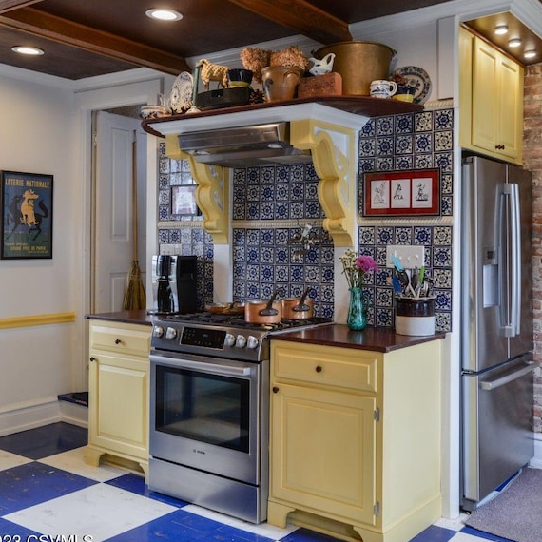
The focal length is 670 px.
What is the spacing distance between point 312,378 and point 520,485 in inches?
56.5

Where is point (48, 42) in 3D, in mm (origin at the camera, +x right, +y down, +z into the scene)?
(-1254, -1292, 3753)

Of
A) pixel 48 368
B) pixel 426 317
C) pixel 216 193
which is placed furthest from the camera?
pixel 48 368

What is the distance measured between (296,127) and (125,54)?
3.92 ft

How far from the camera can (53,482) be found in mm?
3474

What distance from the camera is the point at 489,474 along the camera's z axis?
3.25 m

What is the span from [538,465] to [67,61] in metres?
3.70

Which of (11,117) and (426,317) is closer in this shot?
(426,317)

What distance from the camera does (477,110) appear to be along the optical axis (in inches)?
128

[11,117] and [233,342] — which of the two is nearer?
[233,342]

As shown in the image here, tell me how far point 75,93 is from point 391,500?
137 inches

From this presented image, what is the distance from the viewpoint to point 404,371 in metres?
2.83

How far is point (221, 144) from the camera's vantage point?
3.25 meters

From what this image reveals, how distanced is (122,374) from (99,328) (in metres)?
0.31

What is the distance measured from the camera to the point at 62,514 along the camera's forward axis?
3060mm

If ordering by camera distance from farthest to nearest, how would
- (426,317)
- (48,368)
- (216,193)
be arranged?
(48,368) > (216,193) > (426,317)

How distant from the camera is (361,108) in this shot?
10.2 ft

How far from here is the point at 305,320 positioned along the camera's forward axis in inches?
132

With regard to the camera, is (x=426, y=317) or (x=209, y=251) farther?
(x=209, y=251)

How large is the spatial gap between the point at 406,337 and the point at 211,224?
4.48ft

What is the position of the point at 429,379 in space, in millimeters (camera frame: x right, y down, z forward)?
(719, 495, 3031)

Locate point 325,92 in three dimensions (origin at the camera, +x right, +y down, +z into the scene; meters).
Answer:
(0.25, -0.81, 3.02)

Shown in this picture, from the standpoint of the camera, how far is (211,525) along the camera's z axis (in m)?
3.00
